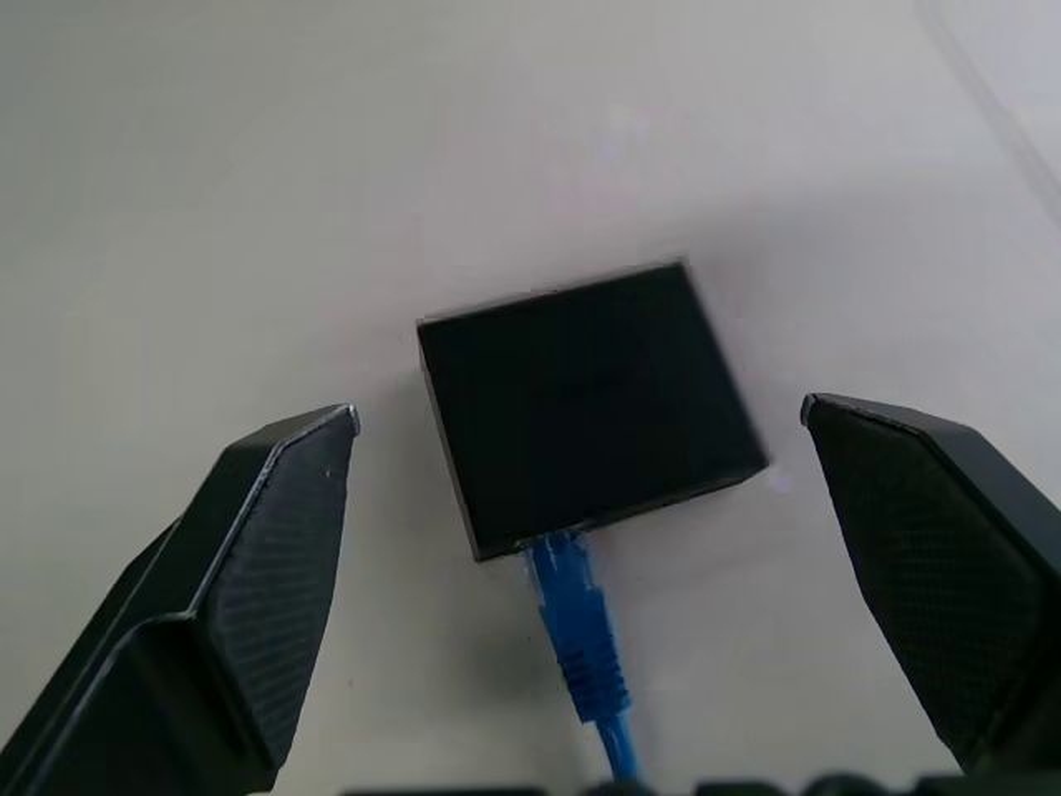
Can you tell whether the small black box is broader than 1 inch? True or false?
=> True
